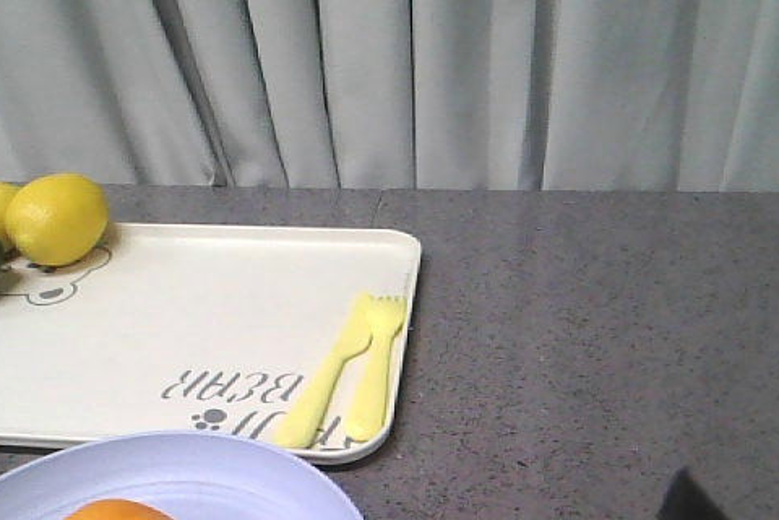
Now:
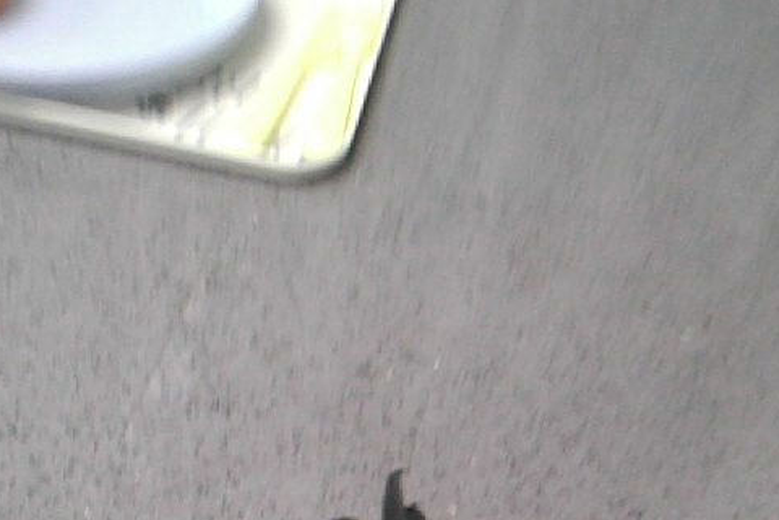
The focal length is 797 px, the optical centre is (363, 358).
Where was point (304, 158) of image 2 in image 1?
[348, 457]
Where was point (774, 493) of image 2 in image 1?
out of view
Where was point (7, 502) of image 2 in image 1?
out of view
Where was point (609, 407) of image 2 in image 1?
out of view
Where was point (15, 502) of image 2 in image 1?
out of view
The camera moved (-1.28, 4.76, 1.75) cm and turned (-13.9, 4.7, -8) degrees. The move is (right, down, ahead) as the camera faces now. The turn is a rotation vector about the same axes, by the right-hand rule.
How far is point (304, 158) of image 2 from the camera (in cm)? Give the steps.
Same point in image 1: (348, 457)
Lens distortion: small
Without the rotation = (348, 457) rotated by (13.9, -4.7, 8) degrees = (282, 256)
Disparity in y = 256 - 158 = 98 px
Pixels from centre = 256 - 358 = -102 px
Depth = (focal length · move down - pixels from centre · move ahead) / disparity = (797 · 4.76 - (-102) · 1.75) / 98 = (3793.72 - (-178.5)) / 98 = 3972.22 / 98 = 40.5 cm
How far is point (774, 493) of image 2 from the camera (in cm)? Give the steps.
Same point in image 1: out of view, so can't triangulate
Depth ≈ 31.7 cm
